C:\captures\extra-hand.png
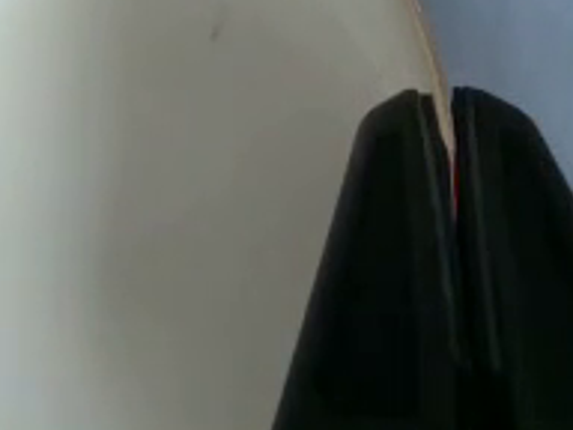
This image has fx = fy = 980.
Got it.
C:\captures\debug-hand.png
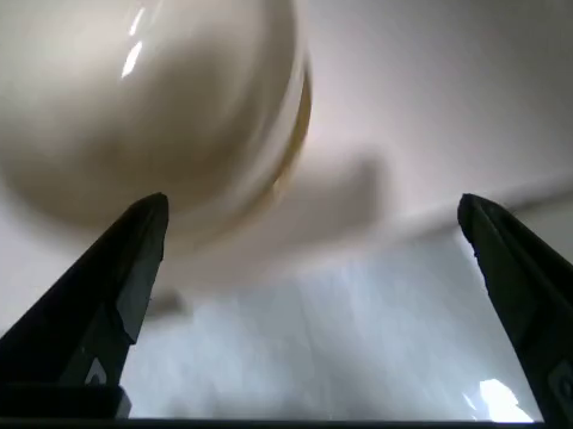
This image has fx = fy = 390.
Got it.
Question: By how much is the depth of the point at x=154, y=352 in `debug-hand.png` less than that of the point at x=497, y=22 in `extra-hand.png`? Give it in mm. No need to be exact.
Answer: 176 millimeters

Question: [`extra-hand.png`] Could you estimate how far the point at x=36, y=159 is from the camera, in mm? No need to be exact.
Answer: 174 millimeters

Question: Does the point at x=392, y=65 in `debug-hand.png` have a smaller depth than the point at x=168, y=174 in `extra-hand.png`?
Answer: nope

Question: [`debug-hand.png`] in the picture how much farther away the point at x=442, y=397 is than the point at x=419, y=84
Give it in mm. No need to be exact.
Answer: 97 millimeters

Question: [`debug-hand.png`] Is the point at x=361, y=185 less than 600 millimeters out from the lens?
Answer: yep

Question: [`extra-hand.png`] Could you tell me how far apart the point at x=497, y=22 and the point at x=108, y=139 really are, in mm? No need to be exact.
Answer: 717 millimeters

